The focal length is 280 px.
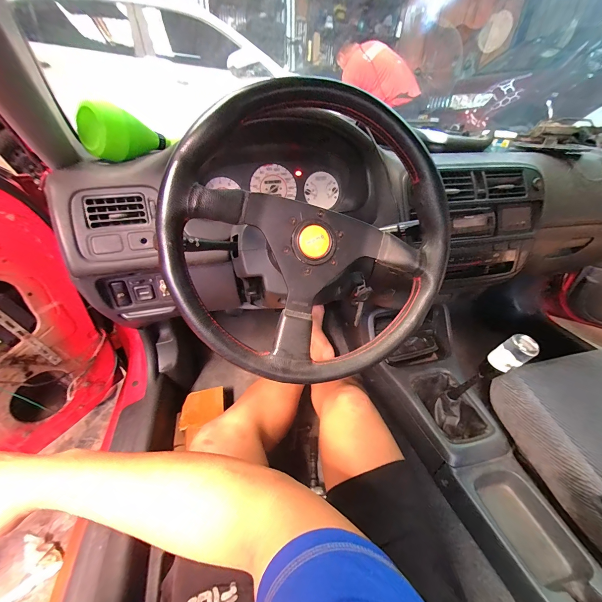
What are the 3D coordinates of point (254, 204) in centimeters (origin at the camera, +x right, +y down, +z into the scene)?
(-5.2, -10.8, 31.7)

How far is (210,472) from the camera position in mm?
278

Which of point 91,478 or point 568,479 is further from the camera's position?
point 568,479

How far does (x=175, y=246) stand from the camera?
0.930ft

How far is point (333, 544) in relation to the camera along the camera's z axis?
0.698 feet

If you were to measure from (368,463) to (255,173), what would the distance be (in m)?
0.563

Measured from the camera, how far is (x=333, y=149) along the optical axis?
560mm

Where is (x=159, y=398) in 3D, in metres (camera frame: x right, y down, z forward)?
(-0.381, 0.262, 0.762)

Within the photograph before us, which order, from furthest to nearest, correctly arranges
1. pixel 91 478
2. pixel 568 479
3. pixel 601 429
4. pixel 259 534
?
pixel 601 429 → pixel 568 479 → pixel 91 478 → pixel 259 534

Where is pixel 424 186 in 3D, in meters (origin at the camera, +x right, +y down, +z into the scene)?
(0.149, -0.138, 0.340)

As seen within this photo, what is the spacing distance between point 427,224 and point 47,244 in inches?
28.16

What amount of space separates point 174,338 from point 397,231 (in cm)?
68.1

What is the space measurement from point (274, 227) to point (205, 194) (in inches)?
3.21

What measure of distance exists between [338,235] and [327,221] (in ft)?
0.072

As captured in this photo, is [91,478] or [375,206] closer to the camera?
[91,478]

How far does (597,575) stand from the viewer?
41.3 cm

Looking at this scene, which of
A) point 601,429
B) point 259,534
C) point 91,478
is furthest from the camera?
point 601,429

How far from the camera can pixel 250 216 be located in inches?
12.49

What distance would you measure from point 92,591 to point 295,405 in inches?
17.72

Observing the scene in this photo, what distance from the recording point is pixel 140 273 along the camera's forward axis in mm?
477

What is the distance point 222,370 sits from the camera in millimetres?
946

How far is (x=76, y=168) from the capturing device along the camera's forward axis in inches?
17.93

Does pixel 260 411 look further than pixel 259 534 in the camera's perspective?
Yes
